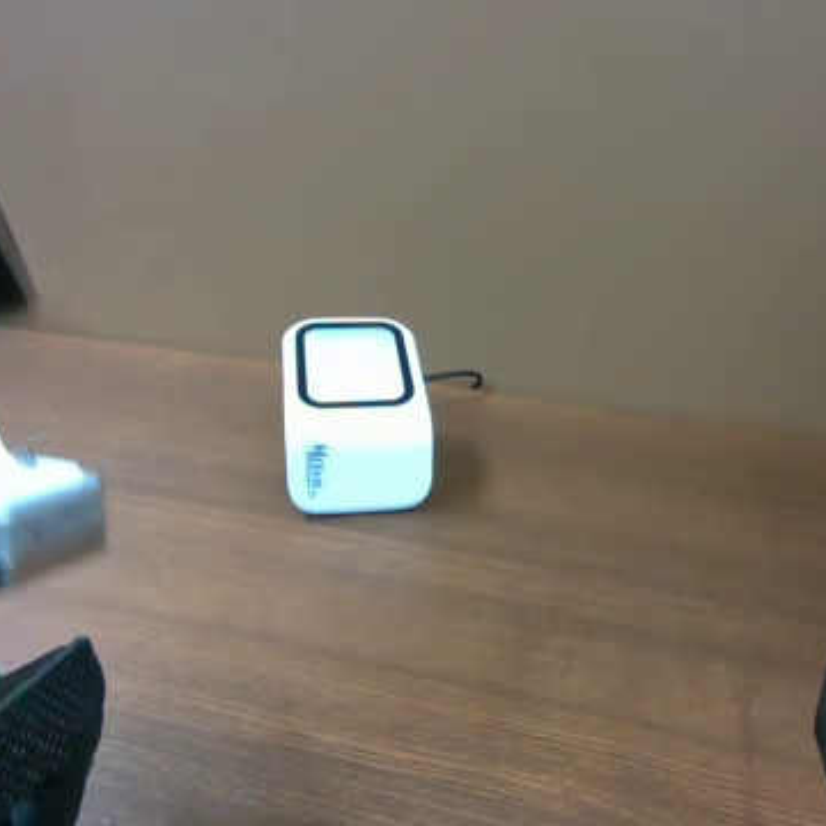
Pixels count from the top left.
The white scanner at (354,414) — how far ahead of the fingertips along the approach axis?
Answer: Approximately 335 mm.
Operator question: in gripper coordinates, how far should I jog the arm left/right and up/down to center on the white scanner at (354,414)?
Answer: The alignment correction needed for the white scanner at (354,414) in the end effector's frame is 66 mm to the left and 117 mm down.
